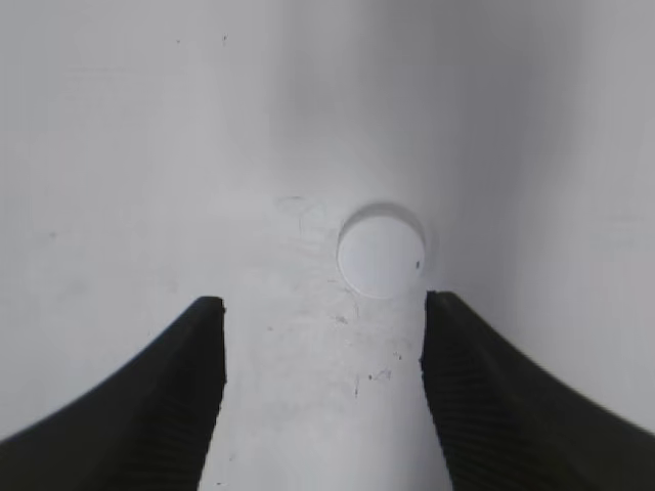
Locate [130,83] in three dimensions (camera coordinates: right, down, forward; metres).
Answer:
(-0.087, -0.063, 0.222)

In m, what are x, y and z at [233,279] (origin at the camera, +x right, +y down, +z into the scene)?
(-0.046, 0.025, 0.242)

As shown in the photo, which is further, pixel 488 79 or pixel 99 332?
pixel 99 332

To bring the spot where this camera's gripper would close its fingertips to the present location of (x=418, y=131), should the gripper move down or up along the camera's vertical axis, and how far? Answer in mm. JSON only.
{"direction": "up", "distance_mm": 67}

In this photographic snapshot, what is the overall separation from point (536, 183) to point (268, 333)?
0.467 feet

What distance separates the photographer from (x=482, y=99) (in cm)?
21.1

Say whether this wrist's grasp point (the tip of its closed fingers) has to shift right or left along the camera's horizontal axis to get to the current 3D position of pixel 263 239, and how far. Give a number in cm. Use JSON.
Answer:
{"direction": "left", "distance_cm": 3.0}

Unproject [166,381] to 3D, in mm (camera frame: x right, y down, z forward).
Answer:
(-27, 25, 82)

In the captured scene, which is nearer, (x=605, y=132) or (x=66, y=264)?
(x=605, y=132)

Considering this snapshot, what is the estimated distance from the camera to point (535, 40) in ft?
0.665

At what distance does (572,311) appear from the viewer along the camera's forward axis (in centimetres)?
23.0

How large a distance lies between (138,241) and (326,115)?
10.9cm

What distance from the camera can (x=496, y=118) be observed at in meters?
0.212

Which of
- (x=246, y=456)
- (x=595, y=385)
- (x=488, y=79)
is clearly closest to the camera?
(x=488, y=79)

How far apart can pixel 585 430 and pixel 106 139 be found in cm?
22.1

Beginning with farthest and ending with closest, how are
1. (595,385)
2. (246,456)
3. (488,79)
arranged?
(246,456)
(595,385)
(488,79)

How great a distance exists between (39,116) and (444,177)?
185mm

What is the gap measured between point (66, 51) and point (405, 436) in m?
0.241

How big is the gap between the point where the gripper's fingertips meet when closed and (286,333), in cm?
13.0

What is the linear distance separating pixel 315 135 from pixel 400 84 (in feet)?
0.138

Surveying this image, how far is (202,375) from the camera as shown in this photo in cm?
10.1

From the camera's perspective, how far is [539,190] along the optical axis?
0.218m

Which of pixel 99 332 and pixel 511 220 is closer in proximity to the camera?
pixel 511 220

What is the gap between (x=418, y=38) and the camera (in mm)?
206

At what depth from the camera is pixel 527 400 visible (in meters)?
0.076

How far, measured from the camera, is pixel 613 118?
20.7 cm

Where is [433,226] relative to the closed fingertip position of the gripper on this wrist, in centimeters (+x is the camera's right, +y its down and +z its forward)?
(4.8, -2.6, 10.5)
